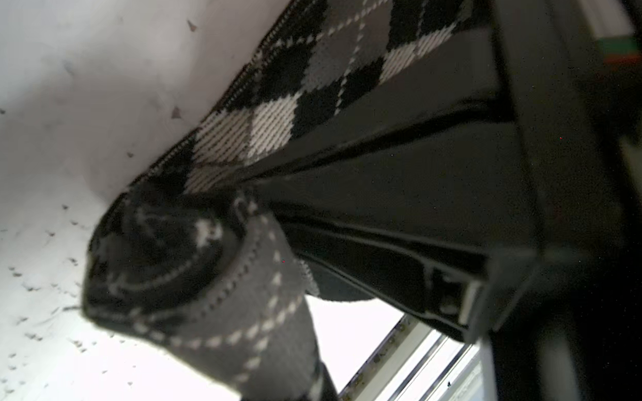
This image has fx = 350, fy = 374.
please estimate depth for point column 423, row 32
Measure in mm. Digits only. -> 127
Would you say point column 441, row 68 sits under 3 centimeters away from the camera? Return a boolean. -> False
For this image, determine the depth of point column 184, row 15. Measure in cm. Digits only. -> 9.6
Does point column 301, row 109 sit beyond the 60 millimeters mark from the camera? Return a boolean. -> True
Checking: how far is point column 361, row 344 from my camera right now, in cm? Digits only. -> 19.7
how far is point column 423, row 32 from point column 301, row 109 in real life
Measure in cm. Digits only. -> 5.3
